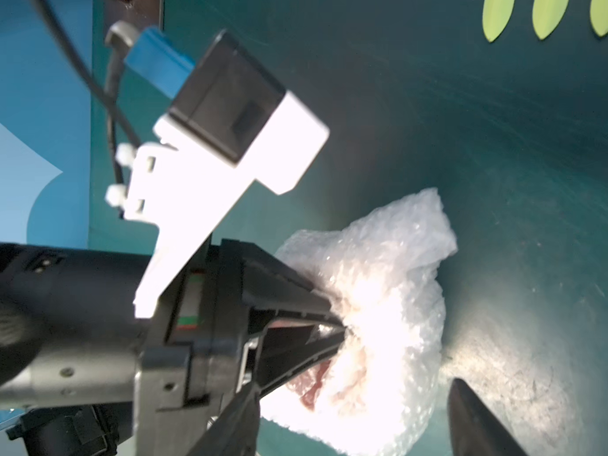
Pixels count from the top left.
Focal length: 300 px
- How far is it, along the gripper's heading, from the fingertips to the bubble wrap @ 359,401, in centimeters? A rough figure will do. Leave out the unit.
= 3
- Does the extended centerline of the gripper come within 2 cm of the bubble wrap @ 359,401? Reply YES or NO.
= NO
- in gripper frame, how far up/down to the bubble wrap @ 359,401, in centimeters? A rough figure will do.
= 4 down
